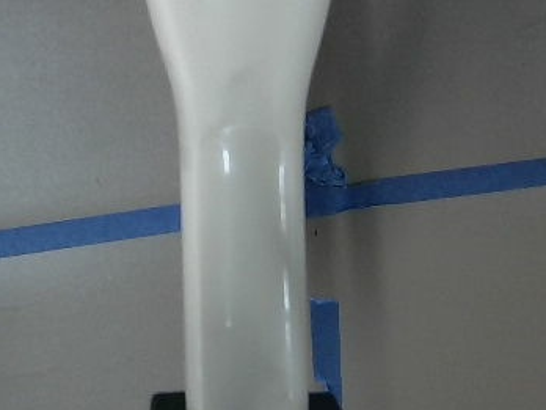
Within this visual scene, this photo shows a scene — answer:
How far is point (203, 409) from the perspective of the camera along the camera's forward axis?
0.141 meters

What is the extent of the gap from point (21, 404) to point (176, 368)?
0.057 metres

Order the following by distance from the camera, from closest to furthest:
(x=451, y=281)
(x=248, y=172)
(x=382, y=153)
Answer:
(x=248, y=172)
(x=382, y=153)
(x=451, y=281)

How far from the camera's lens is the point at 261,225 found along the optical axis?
0.140 metres

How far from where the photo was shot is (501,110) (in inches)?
9.41

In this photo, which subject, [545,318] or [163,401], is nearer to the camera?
[163,401]

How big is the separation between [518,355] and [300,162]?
167 mm

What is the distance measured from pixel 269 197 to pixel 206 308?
2.4 centimetres

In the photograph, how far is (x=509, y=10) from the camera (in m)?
0.227

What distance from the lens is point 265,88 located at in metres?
0.138

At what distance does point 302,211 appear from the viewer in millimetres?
145

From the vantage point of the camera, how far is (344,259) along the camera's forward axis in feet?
0.823

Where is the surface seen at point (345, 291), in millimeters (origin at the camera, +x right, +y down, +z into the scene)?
(25, 29, 256)

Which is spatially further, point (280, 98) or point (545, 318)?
point (545, 318)

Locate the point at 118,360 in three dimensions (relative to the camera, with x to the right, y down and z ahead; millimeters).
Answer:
(-54, 54, 253)

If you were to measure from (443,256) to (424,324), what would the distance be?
26 millimetres

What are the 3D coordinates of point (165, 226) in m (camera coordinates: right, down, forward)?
(-0.035, 0.007, 0.237)

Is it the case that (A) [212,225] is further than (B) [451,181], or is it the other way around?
(B) [451,181]

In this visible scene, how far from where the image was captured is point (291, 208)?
0.465ft

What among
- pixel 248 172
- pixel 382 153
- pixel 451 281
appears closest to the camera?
pixel 248 172

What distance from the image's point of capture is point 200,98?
0.138m

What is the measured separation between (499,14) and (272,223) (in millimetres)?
126

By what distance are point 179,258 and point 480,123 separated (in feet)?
0.347
